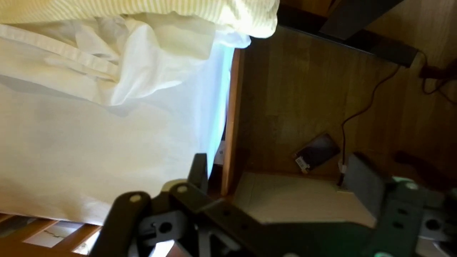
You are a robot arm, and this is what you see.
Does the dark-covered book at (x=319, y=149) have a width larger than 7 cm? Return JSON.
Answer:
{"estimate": true}
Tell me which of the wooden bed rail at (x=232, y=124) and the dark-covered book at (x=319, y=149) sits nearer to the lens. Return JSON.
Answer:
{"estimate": "wooden bed rail"}
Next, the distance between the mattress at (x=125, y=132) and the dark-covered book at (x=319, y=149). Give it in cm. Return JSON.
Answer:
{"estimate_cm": 95.3}
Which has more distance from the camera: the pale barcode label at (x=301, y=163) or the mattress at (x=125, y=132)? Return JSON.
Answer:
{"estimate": "pale barcode label"}
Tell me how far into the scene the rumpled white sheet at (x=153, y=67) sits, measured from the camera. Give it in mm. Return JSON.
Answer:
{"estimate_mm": 403}
